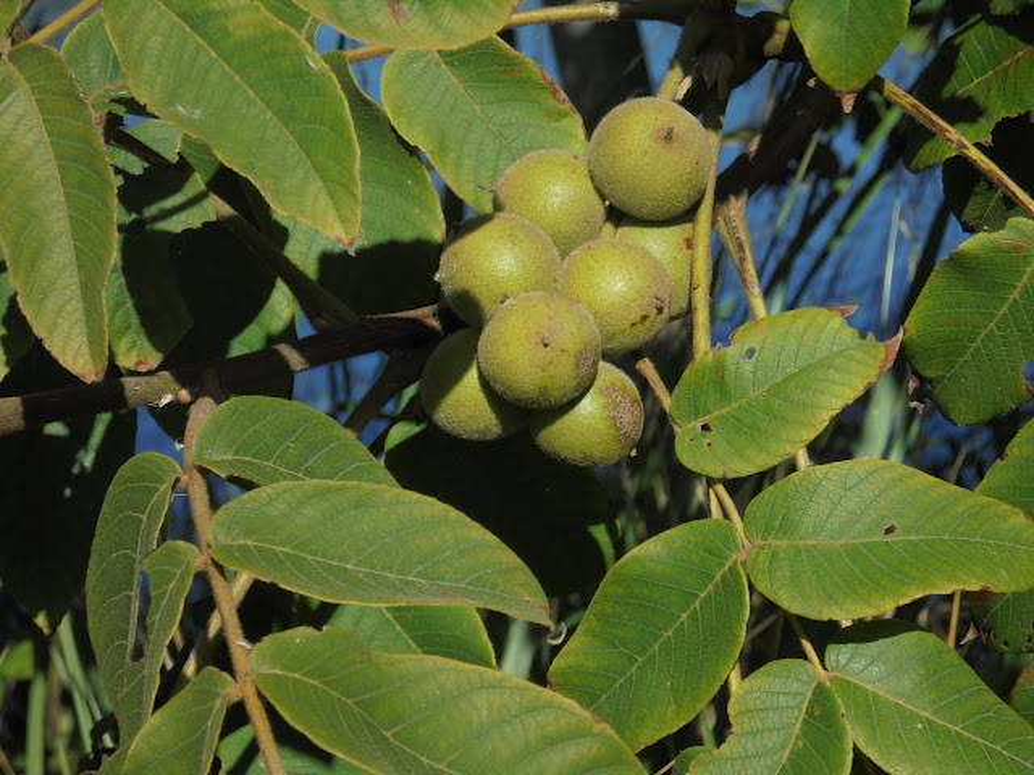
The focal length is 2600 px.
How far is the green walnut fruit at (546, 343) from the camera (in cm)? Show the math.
Edge pixels: (477, 350), (601, 350)
True size ≈ 3.5 cm
Apparent size = 601 − 477 = 124 px
Distance from the camera = focal length × true size ÷ apparent size = 2600 × 3.5 ÷ 124 = 73.4 cm
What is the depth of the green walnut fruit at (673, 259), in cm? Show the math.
Edge pixels: (672, 222), (672, 319)
True size ≈ 3.0 cm
Apparent size = 319 − 222 = 97 px
Distance from the camera = focal length × true size ÷ apparent size = 2600 × 3.0 ÷ 97 = 80.4 cm
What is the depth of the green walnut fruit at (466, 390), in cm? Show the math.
Edge pixels: (441, 341), (499, 439)
True size ≈ 3.4 cm
Apparent size = √((499 − 441)² + (439 − 341)²) = 114 px
Distance from the camera = focal length × true size ÷ apparent size = 2600 × 3.4 ÷ 114 = 77.5 cm
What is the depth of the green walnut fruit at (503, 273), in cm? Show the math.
Edge pixels: (442, 297), (550, 239)
True size ≈ 3.6 cm
Apparent size = √((550 − 442)² + (297 − 239)²) = 123 px
Distance from the camera = focal length × true size ÷ apparent size = 2600 × 3.6 ÷ 123 = 76.1 cm
